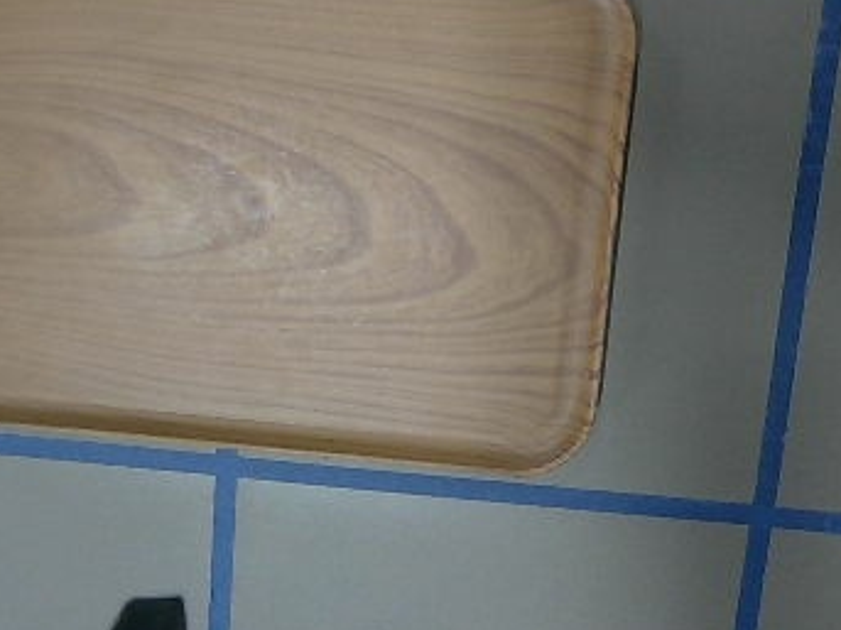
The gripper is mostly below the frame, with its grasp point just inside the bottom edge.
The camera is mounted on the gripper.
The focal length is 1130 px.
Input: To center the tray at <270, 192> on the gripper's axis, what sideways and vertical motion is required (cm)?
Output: 8.4 cm to the left; 3.2 cm up
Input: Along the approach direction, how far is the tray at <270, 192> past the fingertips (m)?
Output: 0.329 m
